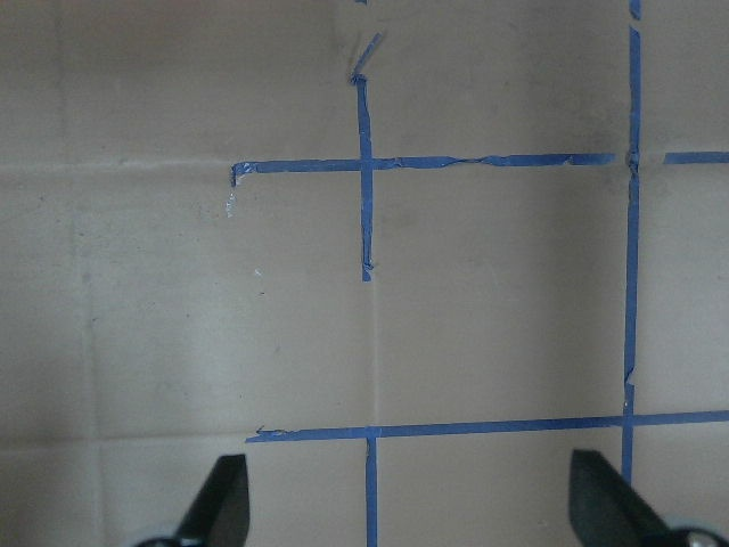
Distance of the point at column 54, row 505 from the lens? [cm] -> 47.4 cm.
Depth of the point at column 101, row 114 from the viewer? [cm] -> 44.4 cm.
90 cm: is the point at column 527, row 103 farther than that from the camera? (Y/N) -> N.
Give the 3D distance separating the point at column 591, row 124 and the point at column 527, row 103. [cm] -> 6.1 cm.
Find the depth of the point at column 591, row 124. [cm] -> 46.5 cm.
